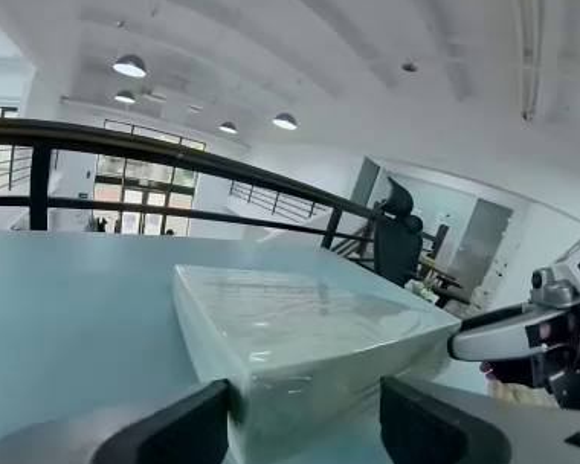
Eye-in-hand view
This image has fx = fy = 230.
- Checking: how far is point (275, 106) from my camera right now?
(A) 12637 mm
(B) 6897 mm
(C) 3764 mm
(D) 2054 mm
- B
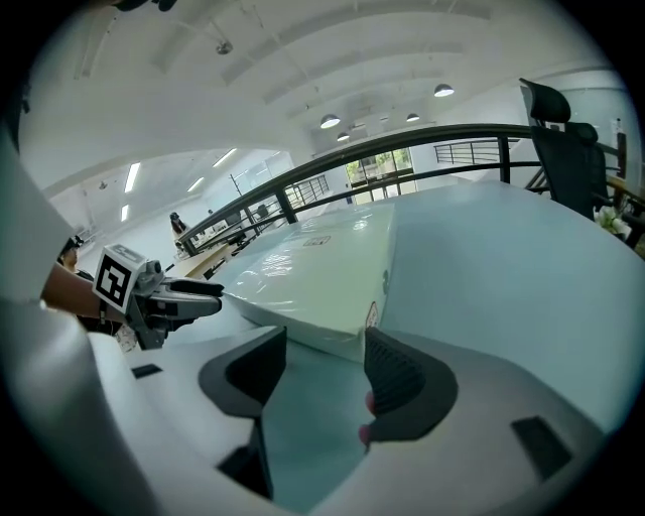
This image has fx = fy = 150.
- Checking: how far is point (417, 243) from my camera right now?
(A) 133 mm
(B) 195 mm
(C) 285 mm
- C
